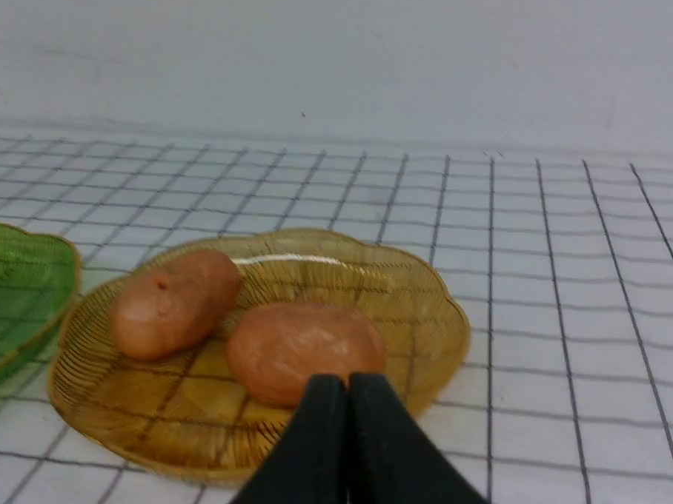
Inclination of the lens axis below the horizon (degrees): 29
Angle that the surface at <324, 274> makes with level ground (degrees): 62
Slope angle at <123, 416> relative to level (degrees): 18
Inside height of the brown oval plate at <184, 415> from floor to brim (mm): 37
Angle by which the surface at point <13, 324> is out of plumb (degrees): 84
